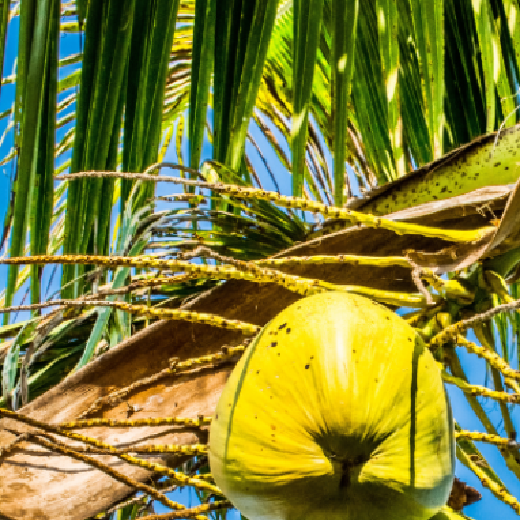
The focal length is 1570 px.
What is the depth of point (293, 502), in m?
1.164
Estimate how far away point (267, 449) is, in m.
1.143
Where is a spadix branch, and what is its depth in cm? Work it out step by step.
Pixel: (290, 203)
Opposite edges: (61, 174), (482, 236)
Apparent size = √((482 − 61)² + (236 − 174)²) = 426 px
Physical size ≈ 34.9 cm
Depth = focal length × physical size / apparent size = 1570 × 34.9 / 426 = 128.6 cm
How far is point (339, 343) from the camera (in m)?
1.162
